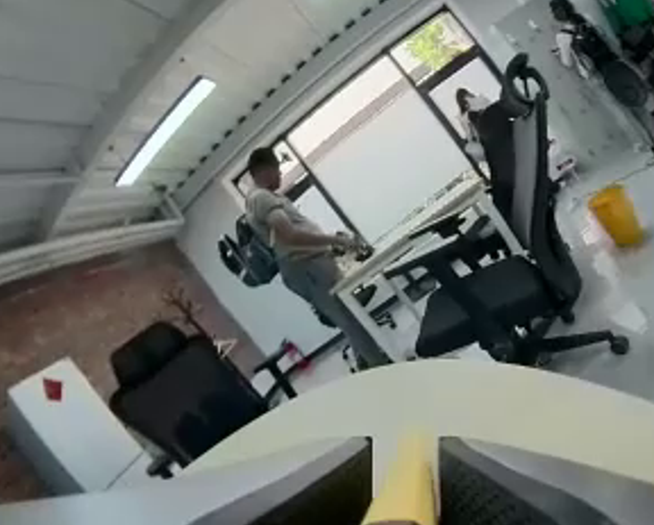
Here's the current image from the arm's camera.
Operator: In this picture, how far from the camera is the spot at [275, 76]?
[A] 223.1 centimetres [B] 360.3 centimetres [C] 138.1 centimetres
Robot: B
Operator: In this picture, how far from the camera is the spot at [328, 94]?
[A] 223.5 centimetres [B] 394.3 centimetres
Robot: B
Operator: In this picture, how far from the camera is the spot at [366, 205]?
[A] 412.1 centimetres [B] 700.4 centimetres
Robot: A
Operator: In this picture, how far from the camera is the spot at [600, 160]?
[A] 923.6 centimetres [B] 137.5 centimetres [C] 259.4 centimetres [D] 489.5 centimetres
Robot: C
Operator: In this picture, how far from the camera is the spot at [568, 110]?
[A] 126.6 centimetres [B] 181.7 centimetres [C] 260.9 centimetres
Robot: C
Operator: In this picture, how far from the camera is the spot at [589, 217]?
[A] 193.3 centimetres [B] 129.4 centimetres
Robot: A
